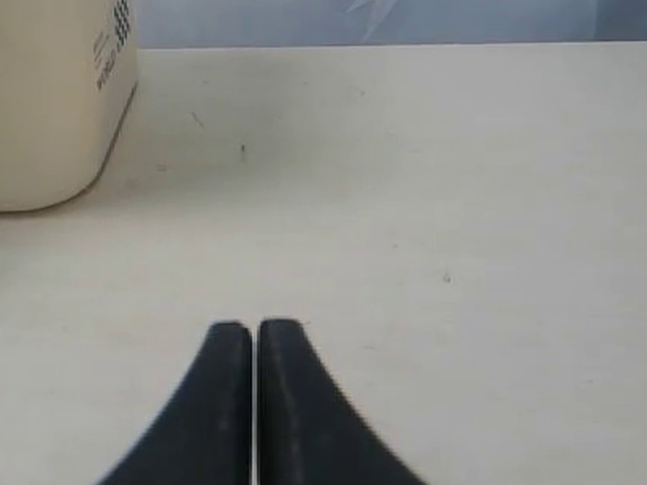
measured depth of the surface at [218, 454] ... 8.1 centimetres
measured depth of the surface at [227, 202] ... 48.1 centimetres
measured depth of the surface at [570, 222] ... 46.1 centimetres
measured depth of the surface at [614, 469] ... 33.3 centimetres
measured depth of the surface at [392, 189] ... 49.1 centimetres
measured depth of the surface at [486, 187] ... 48.9 centimetres
